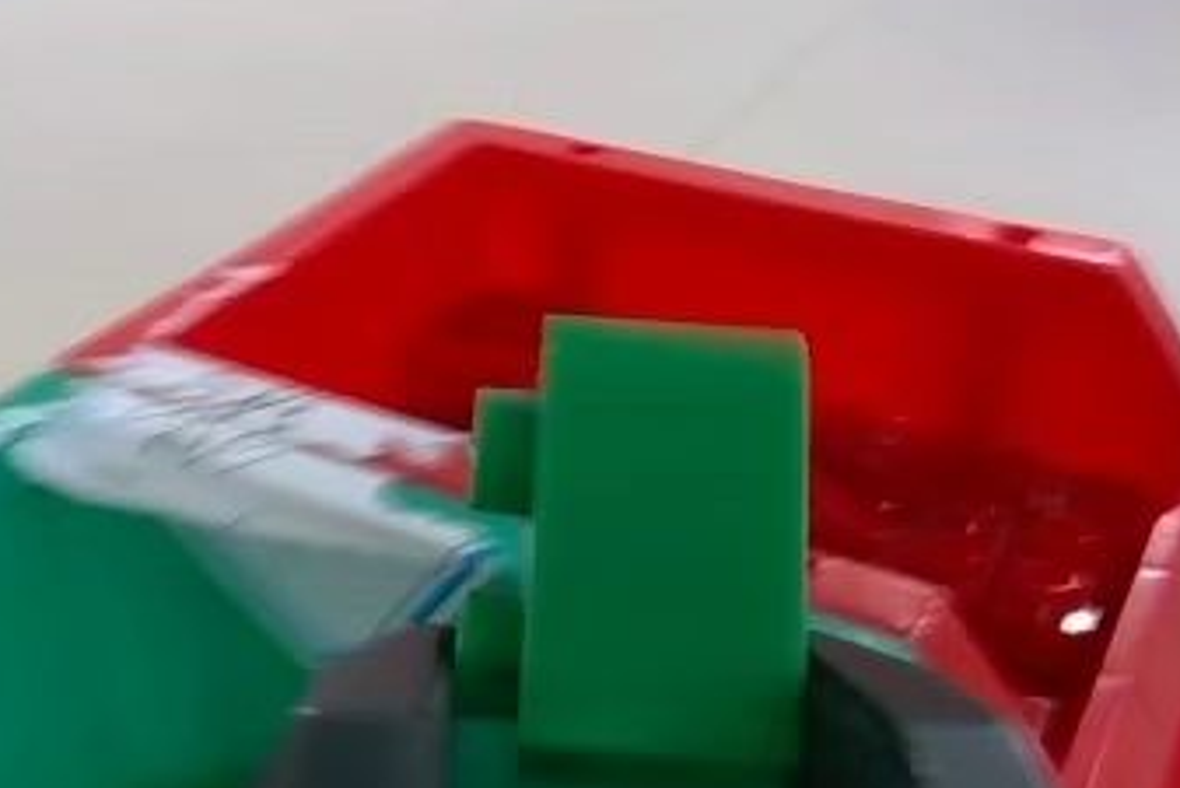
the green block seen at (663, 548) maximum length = 3 centimeters.
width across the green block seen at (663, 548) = 2 centimeters.
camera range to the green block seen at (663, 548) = 9 centimeters.
